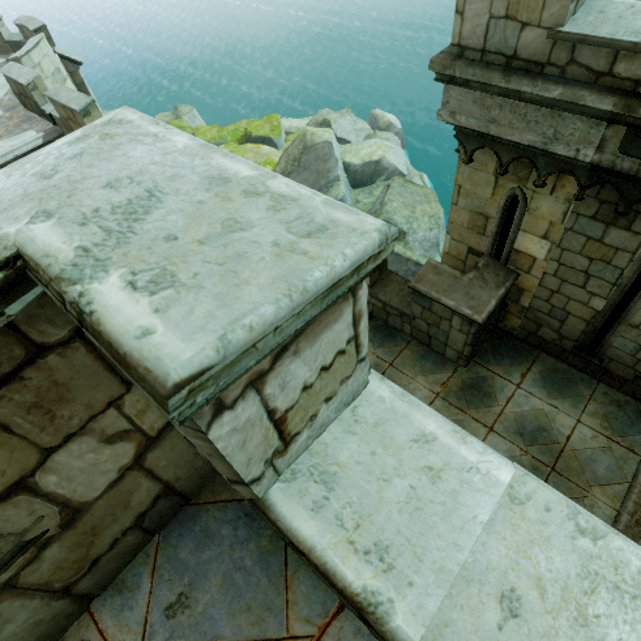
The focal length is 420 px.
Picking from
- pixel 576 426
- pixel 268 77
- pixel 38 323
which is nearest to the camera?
pixel 38 323

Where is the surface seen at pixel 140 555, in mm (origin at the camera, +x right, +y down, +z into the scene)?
(-871, 1128, 2060)

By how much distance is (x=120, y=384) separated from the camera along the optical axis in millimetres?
1427

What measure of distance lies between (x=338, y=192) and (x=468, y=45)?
847 inches

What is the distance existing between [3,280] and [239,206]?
581mm

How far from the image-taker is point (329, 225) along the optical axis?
3.35 feet

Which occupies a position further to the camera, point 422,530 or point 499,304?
point 499,304

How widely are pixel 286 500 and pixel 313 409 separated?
301 mm

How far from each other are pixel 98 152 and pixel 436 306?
628 cm

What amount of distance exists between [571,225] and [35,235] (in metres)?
6.39

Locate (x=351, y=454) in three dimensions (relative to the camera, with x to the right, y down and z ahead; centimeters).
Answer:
(11, 46, 145)

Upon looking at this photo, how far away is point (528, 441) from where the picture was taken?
6.82m

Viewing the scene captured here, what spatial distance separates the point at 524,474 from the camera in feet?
4.63

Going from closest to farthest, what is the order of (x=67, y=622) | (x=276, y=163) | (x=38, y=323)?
(x=38, y=323), (x=67, y=622), (x=276, y=163)

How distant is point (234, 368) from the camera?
796mm

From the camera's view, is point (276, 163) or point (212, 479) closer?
point (212, 479)

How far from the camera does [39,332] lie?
1.11m

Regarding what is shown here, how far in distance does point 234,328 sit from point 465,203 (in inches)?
264

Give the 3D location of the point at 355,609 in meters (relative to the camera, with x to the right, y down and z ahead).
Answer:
(0.10, 0.79, 1.19)

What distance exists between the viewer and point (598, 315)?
253 inches

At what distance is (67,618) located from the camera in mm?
1867

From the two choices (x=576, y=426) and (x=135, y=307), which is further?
(x=576, y=426)

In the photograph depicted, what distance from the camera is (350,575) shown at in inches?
47.4
